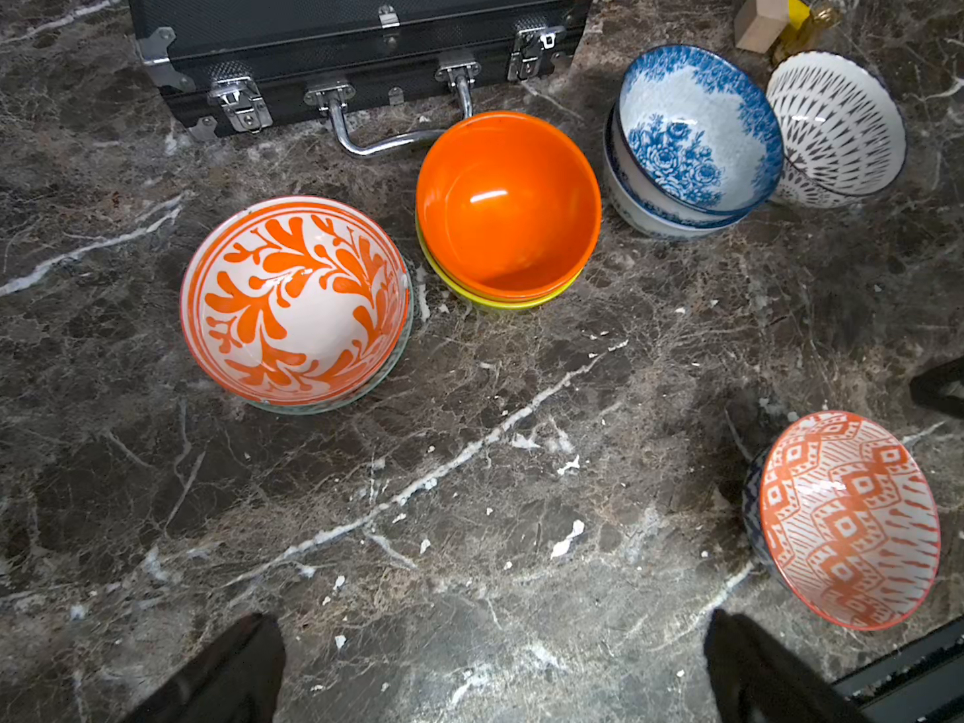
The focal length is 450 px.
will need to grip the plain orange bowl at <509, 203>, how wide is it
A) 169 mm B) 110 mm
B)
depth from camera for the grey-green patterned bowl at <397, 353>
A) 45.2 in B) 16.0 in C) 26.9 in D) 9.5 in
D)
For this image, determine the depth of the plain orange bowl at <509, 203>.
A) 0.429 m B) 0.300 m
B)
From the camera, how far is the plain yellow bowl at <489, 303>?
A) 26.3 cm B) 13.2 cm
A)
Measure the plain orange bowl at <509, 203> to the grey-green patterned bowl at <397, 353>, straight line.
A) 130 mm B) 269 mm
A)
